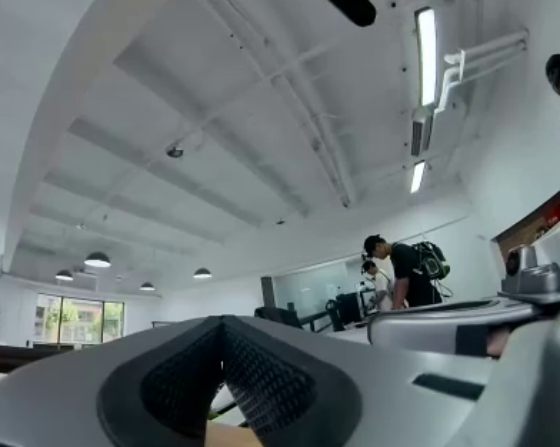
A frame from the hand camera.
**Question:** Which is nearest the camera out of the spot at (365,219) and the spot at (162,103)?
**Answer:** The spot at (162,103)

**Question:** Give me the depth of the spot at (306,172). I need it in meters.
**Answer:** 4.41 m

**Question:** For this photo, is the spot at (223,247) or the spot at (30,193) closer to the camera?
**Answer:** The spot at (30,193)

**Question:** How far does the camera sit from the spot at (336,186)? I need it in meters.
**Answer:** 4.72 m

